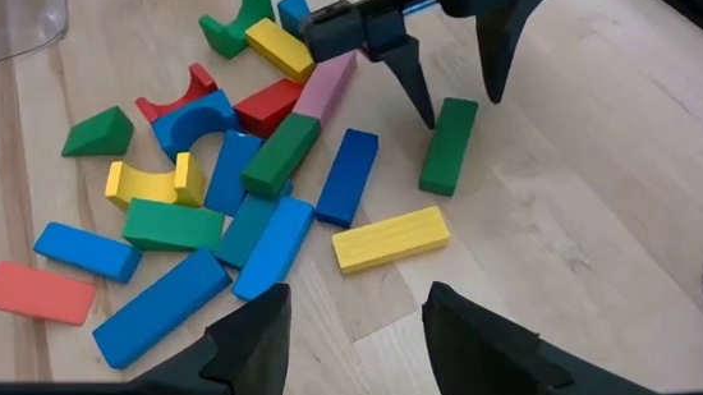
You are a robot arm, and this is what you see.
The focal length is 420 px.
I need the actual distance from the yellow block @ (413,233) to the green block @ (455,120), not the on-screen one.
Options: 6 cm | 9 cm
Answer:
9 cm
Report the longest visible dimension of the yellow block @ (413,233).
Options: 4 cm | 7 cm | 12 cm
Answer:
7 cm
From where this photo was taken, how far away is the blue block @ (132,331)?
Options: 9 cm | 26 cm | 15 cm | 5 cm
Answer:
26 cm
The length of the blue block @ (132,331) is what?
Options: 9 cm | 15 cm
Answer:
9 cm
Across, is the yellow block @ (413,233) bigger than 4 cm?
Options: No | Yes
Answer:
No
Is the breadth of the green block @ (455,120) smaller than 1 cm?
Options: No | Yes
Answer:
No
